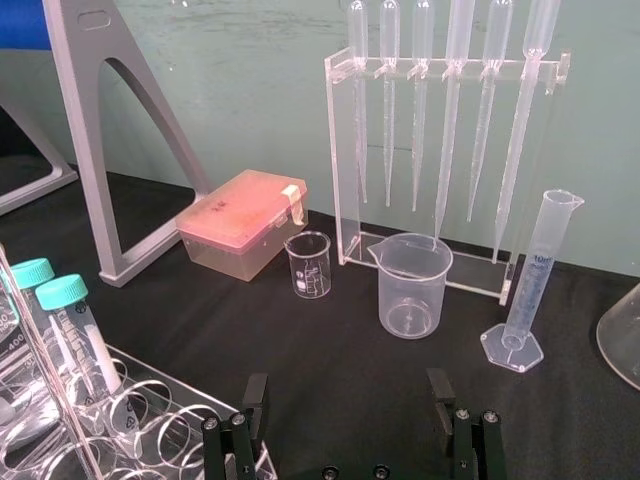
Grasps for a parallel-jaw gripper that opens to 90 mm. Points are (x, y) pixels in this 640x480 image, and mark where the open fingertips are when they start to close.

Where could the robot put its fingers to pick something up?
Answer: [[284, 263], [334, 279]]

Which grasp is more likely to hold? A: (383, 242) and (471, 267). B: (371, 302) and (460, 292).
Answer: B

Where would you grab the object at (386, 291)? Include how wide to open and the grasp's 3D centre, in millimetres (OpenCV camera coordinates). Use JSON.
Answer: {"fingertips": [[354, 278], [463, 288]], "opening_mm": 84, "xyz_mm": [65, 29, 309]}

